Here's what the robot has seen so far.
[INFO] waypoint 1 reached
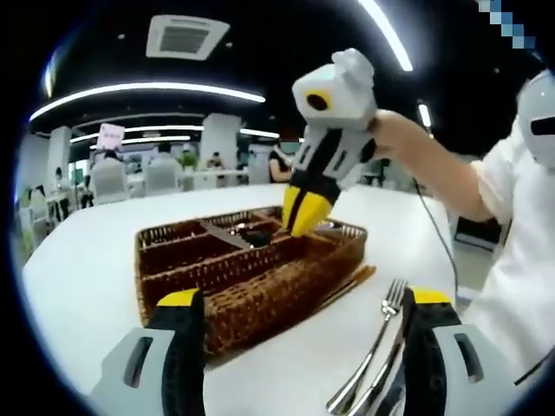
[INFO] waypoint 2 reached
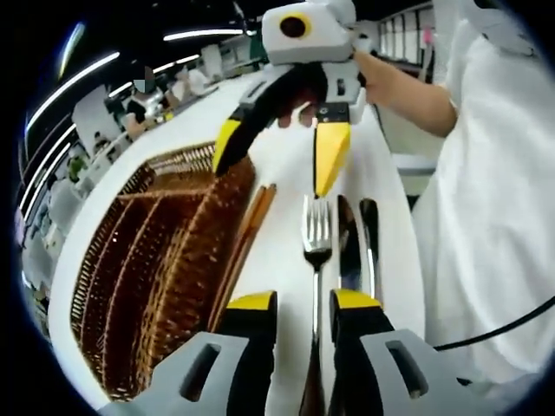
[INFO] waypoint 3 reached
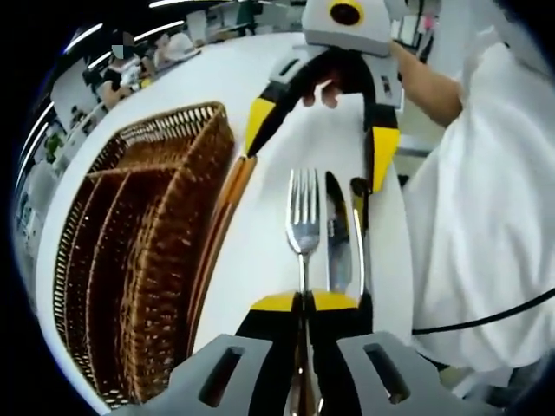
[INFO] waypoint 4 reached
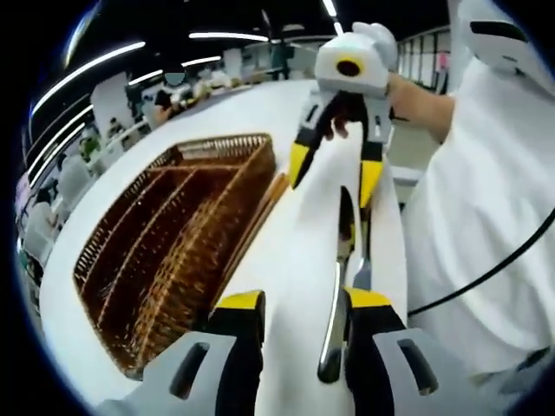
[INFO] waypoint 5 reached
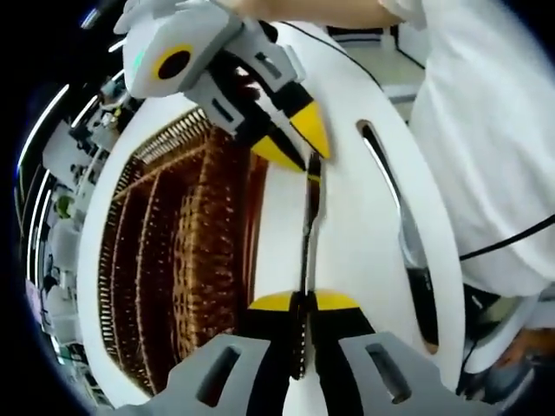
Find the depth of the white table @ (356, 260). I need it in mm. 122 mm
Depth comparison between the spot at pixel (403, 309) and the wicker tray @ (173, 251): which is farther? the wicker tray @ (173, 251)
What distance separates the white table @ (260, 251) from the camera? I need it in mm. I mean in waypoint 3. 138 mm
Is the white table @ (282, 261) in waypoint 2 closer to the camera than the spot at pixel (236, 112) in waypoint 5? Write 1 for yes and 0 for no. 0
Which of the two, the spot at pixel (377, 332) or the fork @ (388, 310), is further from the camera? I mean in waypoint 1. the fork @ (388, 310)
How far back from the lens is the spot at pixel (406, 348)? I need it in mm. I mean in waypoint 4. 48 mm
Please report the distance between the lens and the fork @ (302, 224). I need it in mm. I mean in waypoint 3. 144 mm
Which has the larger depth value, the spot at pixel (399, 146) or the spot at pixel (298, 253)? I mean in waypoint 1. the spot at pixel (298, 253)
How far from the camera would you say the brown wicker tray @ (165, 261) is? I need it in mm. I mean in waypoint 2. 164 mm
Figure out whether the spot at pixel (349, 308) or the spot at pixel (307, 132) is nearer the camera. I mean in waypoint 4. the spot at pixel (349, 308)
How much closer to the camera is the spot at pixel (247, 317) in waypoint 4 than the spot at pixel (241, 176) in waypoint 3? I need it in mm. 93 mm
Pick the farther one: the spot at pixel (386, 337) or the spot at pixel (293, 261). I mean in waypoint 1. the spot at pixel (293, 261)
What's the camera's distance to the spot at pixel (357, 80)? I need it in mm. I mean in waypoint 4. 133 mm
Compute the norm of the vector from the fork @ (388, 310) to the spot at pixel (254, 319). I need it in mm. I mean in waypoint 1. 158 mm
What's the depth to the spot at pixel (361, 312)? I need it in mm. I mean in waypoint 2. 77 mm
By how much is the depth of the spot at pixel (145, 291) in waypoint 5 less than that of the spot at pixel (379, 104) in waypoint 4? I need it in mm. 32 mm
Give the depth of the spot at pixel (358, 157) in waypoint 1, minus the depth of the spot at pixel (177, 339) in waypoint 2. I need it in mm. 78 mm
